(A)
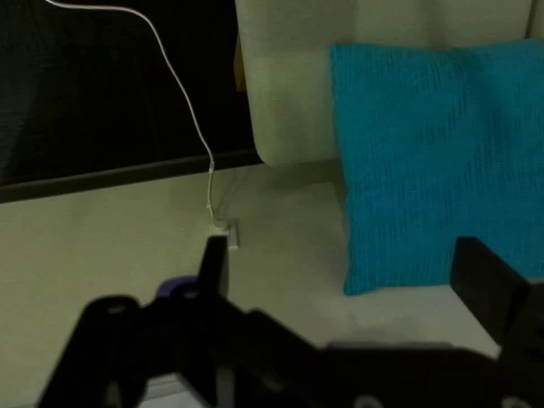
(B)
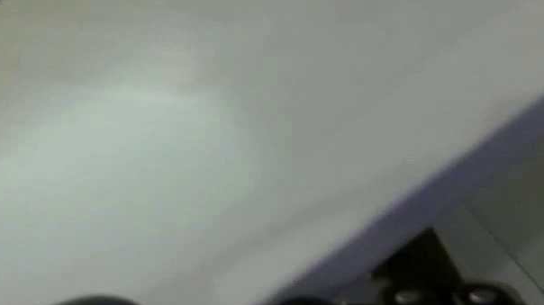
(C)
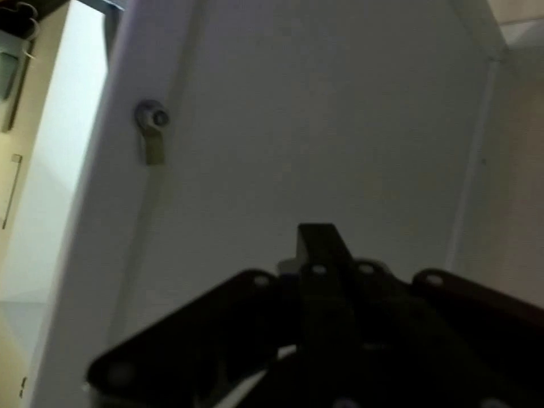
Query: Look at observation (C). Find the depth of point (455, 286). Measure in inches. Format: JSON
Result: {"estimate_in": 4.7}
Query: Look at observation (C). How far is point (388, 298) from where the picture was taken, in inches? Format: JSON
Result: {"estimate_in": 4.3}
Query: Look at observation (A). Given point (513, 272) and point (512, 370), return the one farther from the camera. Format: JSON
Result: {"estimate": "point (513, 272)"}
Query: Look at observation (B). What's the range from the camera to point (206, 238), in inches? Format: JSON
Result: {"estimate_in": 6.2}
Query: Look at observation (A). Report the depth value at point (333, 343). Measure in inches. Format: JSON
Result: {"estimate_in": 27.4}
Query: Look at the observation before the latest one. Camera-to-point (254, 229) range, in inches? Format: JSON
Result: {"estimate_in": 6.1}
